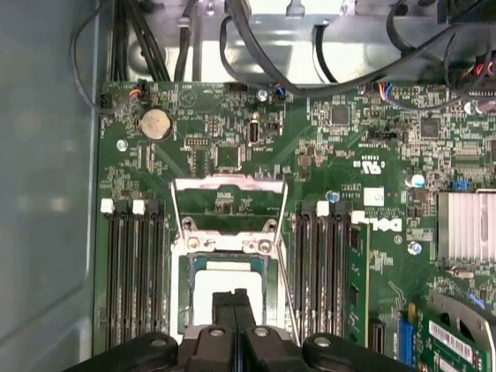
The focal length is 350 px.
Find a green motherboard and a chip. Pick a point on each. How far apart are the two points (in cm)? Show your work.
Green motherboard: at (326, 204), depth ~ 21.3 cm
Chip: at (340, 111), depth ~ 23.2 cm
Difference across the image ~ 6.1 cm
Depth difference = 23.2 - 21.3 = 1.9 cm
Distance = sqrt(difference across the image**2 + depth difference**2) = sqrt(6.1**2 + 1.9**2) = 6.4 cm
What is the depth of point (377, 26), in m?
0.247
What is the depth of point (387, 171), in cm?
22.9
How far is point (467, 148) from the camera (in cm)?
22.6
